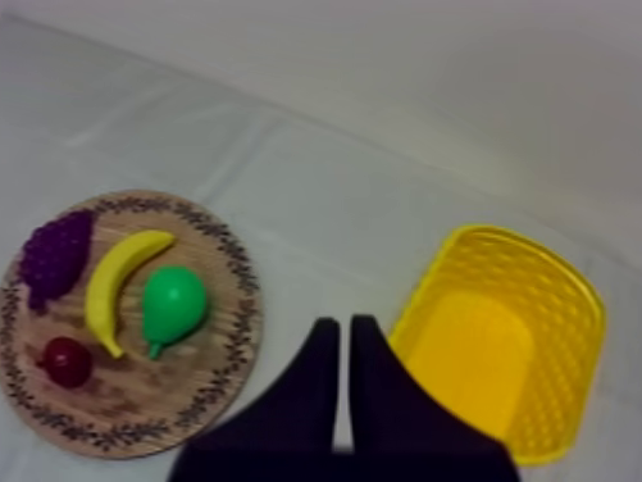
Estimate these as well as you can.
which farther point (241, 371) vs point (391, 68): Point (391, 68)
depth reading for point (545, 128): 53.3 centimeters
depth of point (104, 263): 48.0 centimeters
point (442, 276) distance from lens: 50.3 centimeters
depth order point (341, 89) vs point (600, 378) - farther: Point (341, 89)
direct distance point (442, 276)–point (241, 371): 22.4 centimeters
